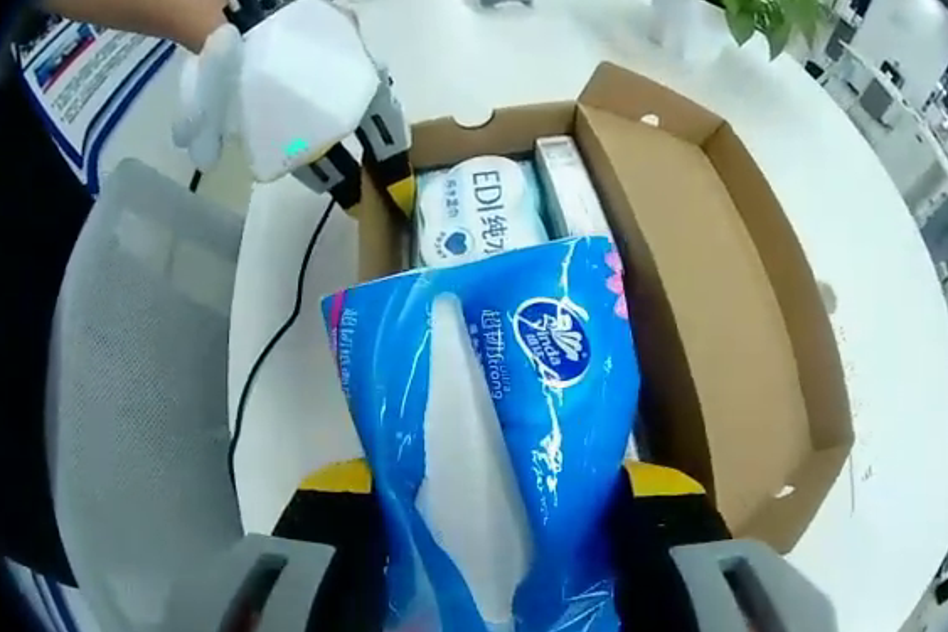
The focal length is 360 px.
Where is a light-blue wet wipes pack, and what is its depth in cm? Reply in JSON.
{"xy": [482, 209], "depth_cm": 21.8}
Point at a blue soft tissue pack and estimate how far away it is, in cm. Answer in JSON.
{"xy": [490, 432], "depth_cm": 7.8}
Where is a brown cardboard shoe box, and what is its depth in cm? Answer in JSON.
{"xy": [689, 196], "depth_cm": 21.6}
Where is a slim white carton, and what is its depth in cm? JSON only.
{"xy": [571, 187], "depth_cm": 21.8}
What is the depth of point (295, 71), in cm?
9.6
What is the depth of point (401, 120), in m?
0.186
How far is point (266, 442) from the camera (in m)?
0.224
